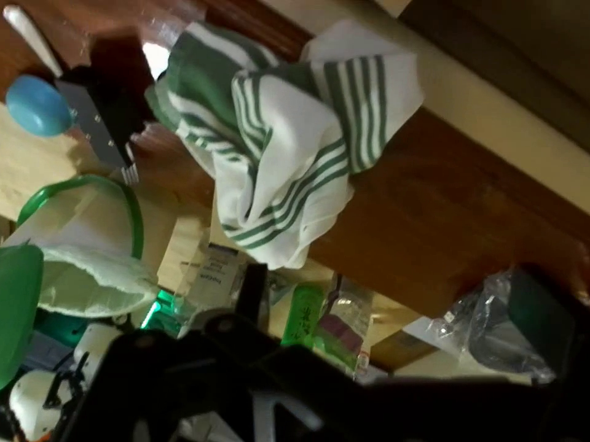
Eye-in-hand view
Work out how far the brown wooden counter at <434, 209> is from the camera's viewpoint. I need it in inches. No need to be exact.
The depth is 20 inches.
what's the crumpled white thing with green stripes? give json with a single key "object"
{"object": "cloth towel"}
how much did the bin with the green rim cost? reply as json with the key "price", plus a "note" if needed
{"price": null, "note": "can't tell the price from a photo"}
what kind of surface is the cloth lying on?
a brown wooden surface
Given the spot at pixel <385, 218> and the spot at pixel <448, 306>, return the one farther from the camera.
The spot at pixel <448, 306> lies farther out.
